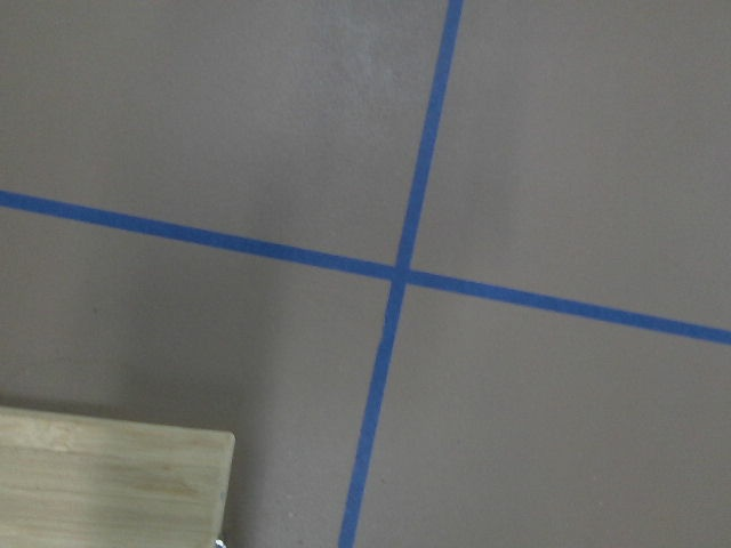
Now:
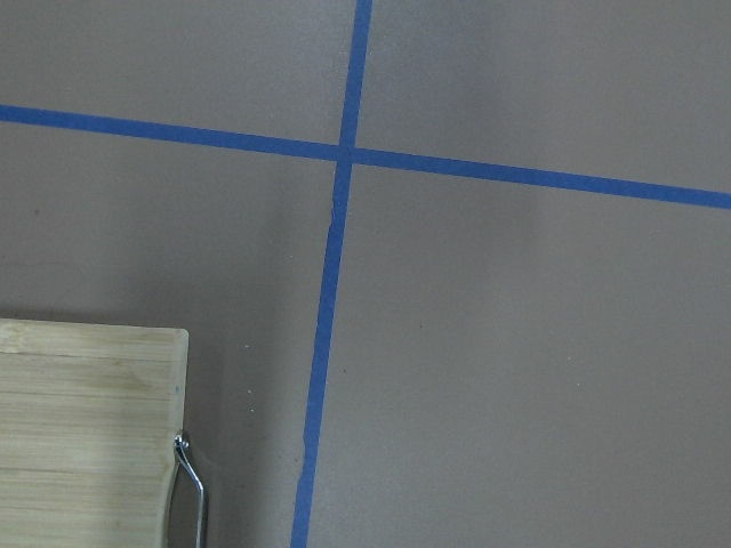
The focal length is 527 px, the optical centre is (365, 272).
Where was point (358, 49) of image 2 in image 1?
[419, 173]
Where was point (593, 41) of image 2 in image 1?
[635, 184]
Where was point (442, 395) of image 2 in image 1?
[472, 510]
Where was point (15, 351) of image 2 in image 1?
[64, 449]
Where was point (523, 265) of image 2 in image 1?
[557, 390]
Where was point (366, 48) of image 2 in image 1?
[427, 172]
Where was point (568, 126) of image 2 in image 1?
[607, 261]
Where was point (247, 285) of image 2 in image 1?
[295, 392]
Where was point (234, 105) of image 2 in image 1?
[298, 216]
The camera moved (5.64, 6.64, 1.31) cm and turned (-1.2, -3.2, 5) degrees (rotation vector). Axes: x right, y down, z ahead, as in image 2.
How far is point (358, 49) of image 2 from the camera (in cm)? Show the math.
In image 1: (419, 173)
Lens distortion: small
Corrected for the turn = (419, 173) rotated by (1.2, 3.2, -5) degrees = (440, 155)
Shift in y = 155 - 49 = 106 px
Pixels from centre = 155 - 272 = -117 px
Depth = (focal length * move down - pixels from centre * move ahead) / shift = (527 * 6.64 - (-117) * 1.31) / 106 = (3499.28 - (-153.27)) / 106 = 3652.55 / 106 = 34.5 cm
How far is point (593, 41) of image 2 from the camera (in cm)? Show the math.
In image 1: (635, 184)
Lens distortion: small
Corrected for the turn = (635, 184) rotated by (1.2, 3.2, -5) degrees = (665, 144)
Shift in y = 144 - 41 = 103 px
Pixels from centre = 144 - 272 = -128 px
Depth = (focal length * move down - pixels from centre * move ahead) / shift = (527 * 6.64 - (-128) * 1.31) / 103 = (3499.28 - (-167.68)) / 103 = 3666.96 / 103 = 35.6 cm
